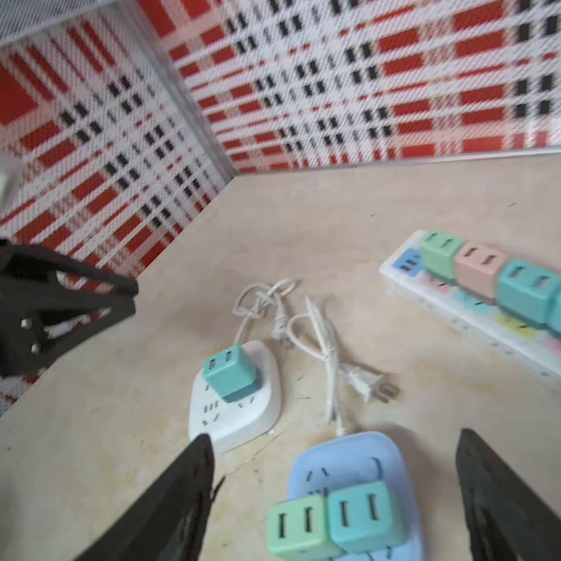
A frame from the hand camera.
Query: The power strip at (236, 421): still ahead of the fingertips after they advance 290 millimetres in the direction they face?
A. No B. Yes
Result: A. No
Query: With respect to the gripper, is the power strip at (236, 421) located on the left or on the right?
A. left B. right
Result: A. left
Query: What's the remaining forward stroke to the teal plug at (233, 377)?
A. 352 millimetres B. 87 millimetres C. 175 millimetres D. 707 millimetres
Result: C. 175 millimetres
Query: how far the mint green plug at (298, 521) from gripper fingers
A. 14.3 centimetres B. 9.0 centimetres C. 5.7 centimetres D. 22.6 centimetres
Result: A. 14.3 centimetres
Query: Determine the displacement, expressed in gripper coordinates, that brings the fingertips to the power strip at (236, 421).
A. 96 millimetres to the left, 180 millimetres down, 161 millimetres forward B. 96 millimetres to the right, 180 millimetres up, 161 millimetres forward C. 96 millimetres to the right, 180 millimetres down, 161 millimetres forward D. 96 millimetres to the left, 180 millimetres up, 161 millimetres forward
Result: A. 96 millimetres to the left, 180 millimetres down, 161 millimetres forward
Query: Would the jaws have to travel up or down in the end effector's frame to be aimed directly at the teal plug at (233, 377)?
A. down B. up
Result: A. down
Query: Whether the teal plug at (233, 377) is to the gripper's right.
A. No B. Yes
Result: A. No
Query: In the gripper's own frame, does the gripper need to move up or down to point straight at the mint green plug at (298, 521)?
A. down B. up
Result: A. down
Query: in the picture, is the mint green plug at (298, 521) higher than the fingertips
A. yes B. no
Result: B. no
